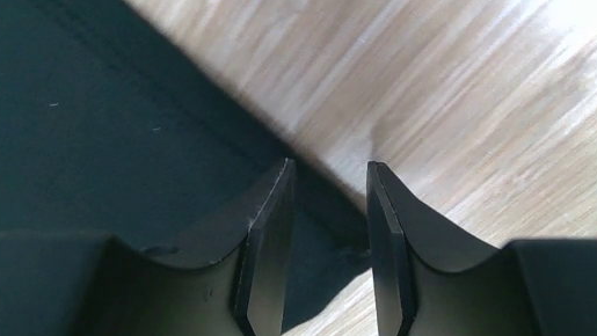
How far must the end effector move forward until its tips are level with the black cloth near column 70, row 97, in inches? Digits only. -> 1
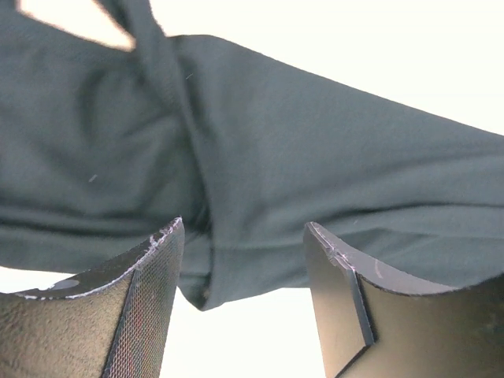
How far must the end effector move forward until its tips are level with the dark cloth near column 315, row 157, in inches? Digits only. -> 4
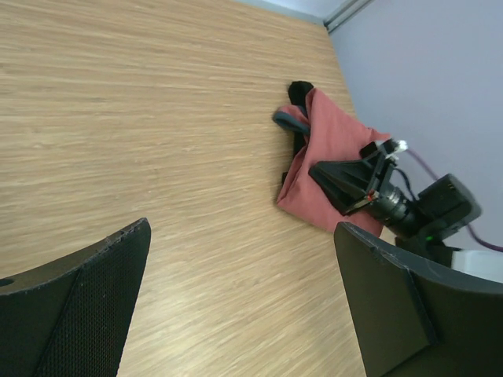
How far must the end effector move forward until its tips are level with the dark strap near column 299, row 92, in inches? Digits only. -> 16
